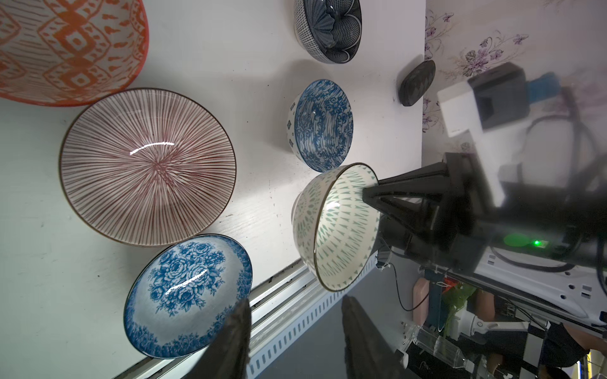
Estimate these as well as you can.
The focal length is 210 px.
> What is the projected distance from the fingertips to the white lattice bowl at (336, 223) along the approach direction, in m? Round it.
About 0.15 meters.
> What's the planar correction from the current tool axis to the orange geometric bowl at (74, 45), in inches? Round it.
7 inches to the left / 4 inches up.
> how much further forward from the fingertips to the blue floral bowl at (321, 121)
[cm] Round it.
About 29 centimeters.
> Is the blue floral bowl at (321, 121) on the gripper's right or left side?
Right.
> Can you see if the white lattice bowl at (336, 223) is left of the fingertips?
No.
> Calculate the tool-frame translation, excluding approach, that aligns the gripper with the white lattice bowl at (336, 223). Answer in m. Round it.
0.04 meters to the right / 0.07 meters down.
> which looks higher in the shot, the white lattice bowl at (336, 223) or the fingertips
The white lattice bowl at (336, 223).
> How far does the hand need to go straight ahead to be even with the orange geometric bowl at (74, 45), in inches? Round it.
About 5 inches.
